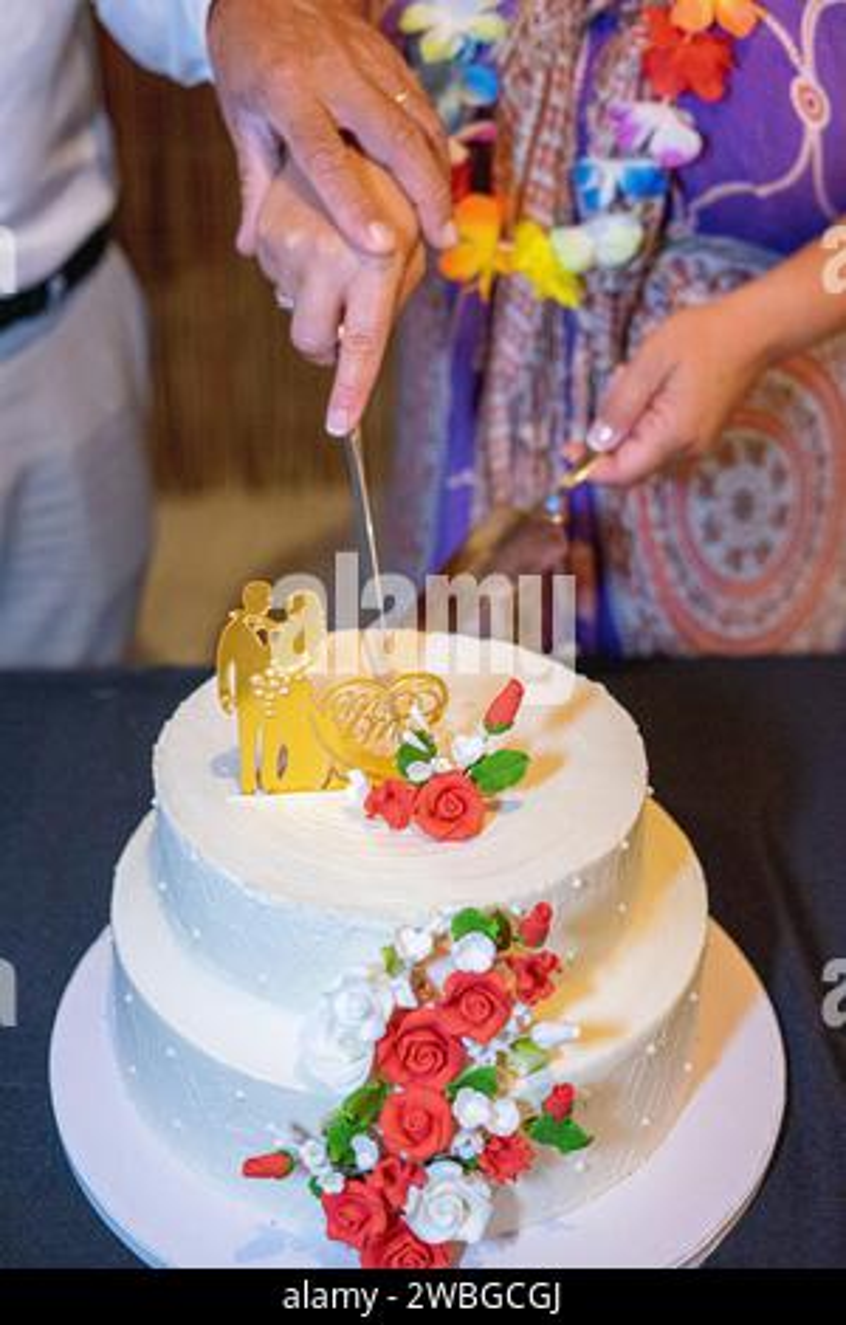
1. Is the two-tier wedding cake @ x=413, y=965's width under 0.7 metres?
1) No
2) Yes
2) Yes
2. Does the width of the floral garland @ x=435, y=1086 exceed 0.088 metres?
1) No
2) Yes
2) Yes
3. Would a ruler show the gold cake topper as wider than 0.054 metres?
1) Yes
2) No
1) Yes
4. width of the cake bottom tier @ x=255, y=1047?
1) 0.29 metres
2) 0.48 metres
1) 0.29 metres
